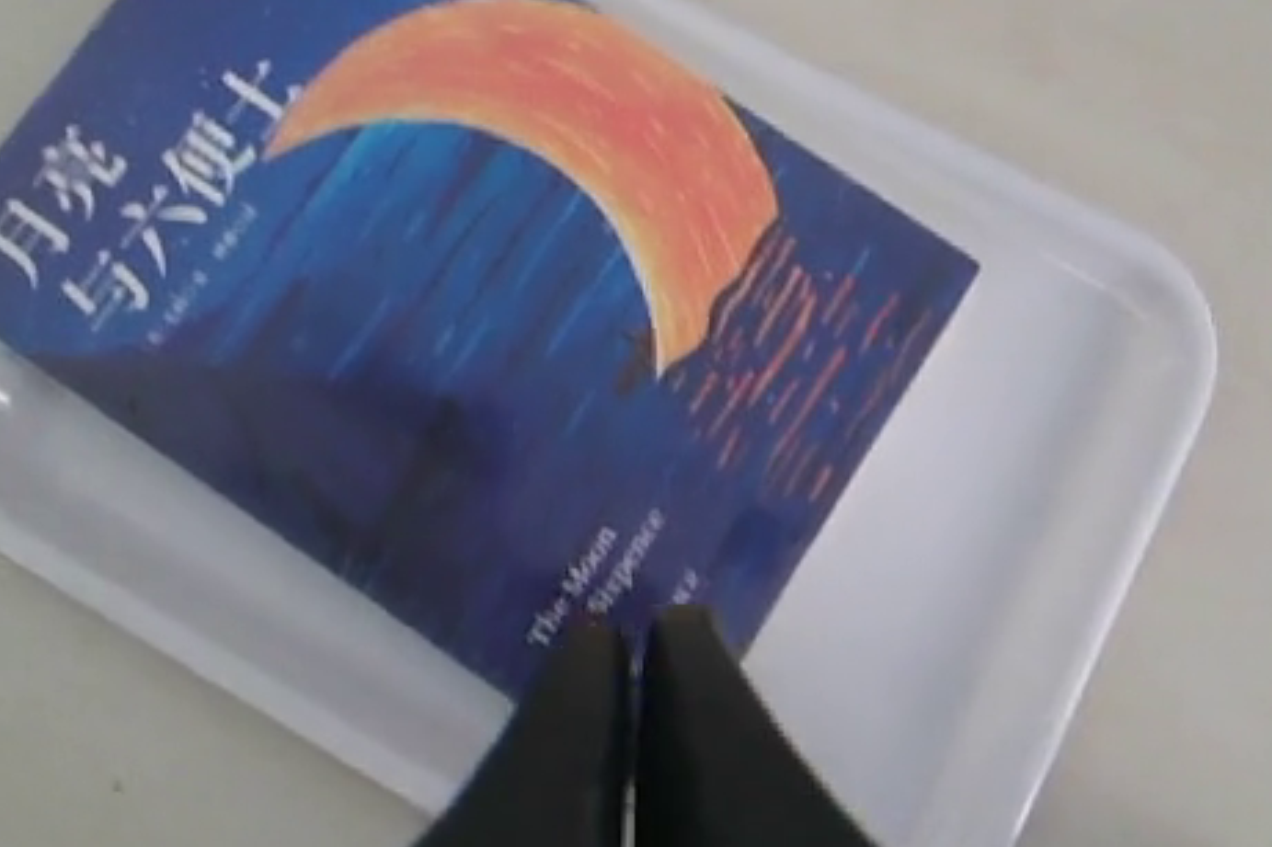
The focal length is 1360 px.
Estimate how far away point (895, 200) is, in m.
0.338
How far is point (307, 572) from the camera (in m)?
0.317
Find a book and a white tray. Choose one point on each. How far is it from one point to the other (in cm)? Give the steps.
Book: at (360, 213), depth ≈ 31.4 cm
White tray: at (922, 655), depth ≈ 31.5 cm
Difference across the image ≈ 16.5 cm
Depth difference = 31.5 − 31.4 = 0.1 cm
Distance = √(difference across the image² + depth difference²) = √(16.5² + 0.1²) = 16.5 cm
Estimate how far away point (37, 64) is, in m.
0.349
